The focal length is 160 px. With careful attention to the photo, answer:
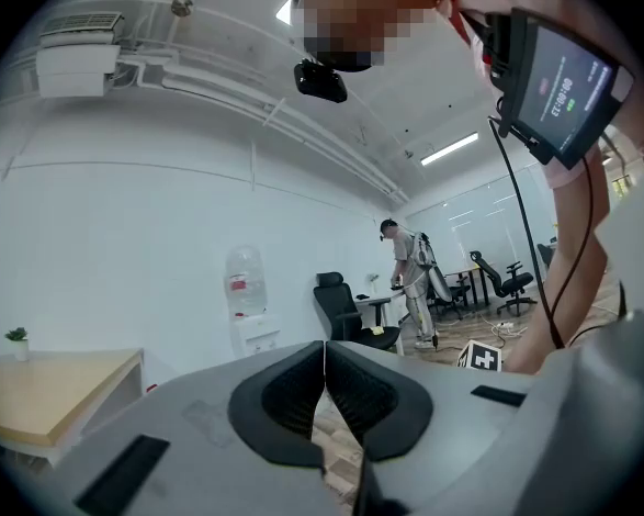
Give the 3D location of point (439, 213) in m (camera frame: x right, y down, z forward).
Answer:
(2.795, -1.068, 3.418)

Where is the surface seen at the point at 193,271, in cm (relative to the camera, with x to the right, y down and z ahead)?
(-90.1, 9.4, 99.1)

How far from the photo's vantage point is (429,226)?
360.9 cm

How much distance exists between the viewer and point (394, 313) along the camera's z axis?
9.200 feet

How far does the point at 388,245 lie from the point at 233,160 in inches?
125.41

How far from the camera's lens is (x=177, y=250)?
3.087 feet

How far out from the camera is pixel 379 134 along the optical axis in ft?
9.300

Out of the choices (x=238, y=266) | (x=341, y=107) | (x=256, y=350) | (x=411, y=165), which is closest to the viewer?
(x=256, y=350)

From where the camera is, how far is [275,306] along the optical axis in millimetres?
1349

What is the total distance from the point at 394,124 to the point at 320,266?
314.3 centimetres

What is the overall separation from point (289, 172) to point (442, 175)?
371.7 centimetres

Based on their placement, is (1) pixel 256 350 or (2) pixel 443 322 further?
(2) pixel 443 322

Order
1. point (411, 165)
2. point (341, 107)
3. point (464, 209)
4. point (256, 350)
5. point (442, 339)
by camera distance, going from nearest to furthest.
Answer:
1. point (256, 350)
2. point (442, 339)
3. point (341, 107)
4. point (464, 209)
5. point (411, 165)

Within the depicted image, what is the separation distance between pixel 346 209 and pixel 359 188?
3.343 ft

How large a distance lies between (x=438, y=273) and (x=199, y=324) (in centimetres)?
227.4

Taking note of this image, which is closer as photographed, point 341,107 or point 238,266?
point 238,266

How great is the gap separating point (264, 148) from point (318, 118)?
114.6 cm

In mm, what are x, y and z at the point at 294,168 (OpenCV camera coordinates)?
(-362, -1190, 2033)

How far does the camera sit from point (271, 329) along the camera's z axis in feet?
3.312

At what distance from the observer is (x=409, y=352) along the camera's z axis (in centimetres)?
165.5

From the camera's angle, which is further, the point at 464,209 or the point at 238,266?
the point at 464,209

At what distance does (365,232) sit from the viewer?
9.303 ft

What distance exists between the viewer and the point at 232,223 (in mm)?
1283
